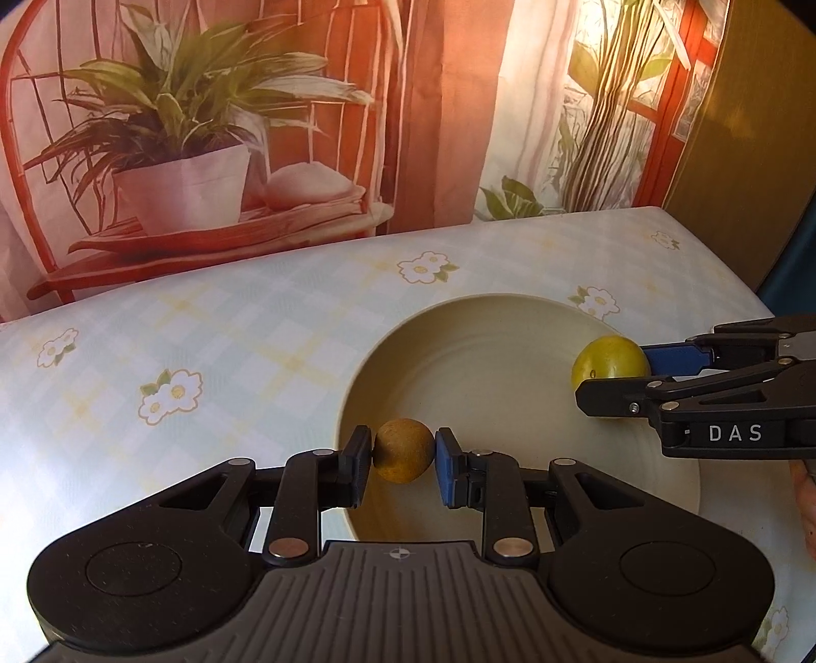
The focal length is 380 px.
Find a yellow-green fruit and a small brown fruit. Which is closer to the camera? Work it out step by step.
Yellow-green fruit: pixel (609, 360), depth ≈ 17.3 cm
Small brown fruit: pixel (403, 451), depth ≈ 13.8 cm
Depths: 13.8 < 17.3
Closer to the camera: small brown fruit
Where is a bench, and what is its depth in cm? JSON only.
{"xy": [229, 239], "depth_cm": 36.4}
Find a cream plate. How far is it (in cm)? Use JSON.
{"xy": [489, 326], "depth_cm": 22.5}
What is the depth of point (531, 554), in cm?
5.7
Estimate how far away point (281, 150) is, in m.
0.31
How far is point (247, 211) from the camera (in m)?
0.35
